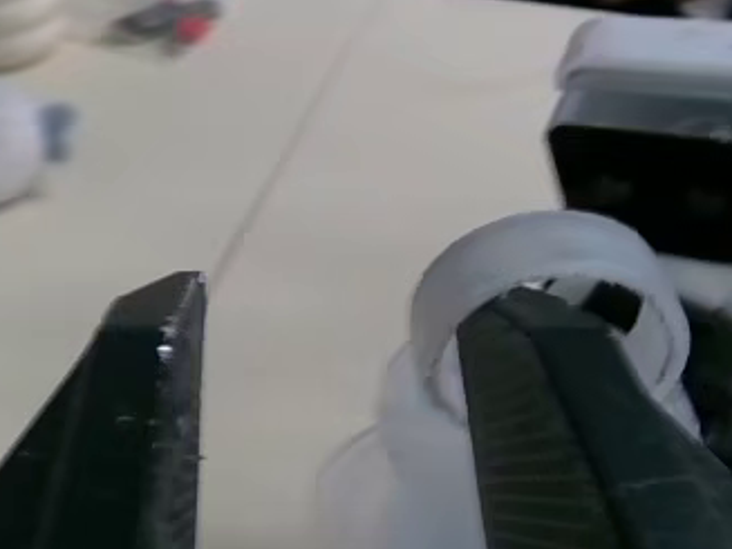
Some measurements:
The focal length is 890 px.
Say the depth of pixel (155,25). [metres] Answer in a sentence.
It's roughly 0.674 m from the lens.
What is the depth value of pixel (719,478) in metres? Tell me briefly.
Estimated at 0.071 m.
delta depth pixel (63,144) vs pixel (663,45) in metres? Tell me briefly.
0.323 m farther.
Camera distance of pixel (556,368) in metres? Tell me briefly.
About 0.080 m.
Can you tell me whether pixel (128,386) or pixel (289,209) is closer to the camera? Tell me briefly.
Should be pixel (128,386).
What's the length of the vector from pixel (289,209) to pixel (63,144) in metres? Answer in a sentence.
My estimate is 0.139 m.
Could you work out the distance between pixel (155,25) and pixel (663,45) in metres? Tell me briefly.
approx 0.562 m
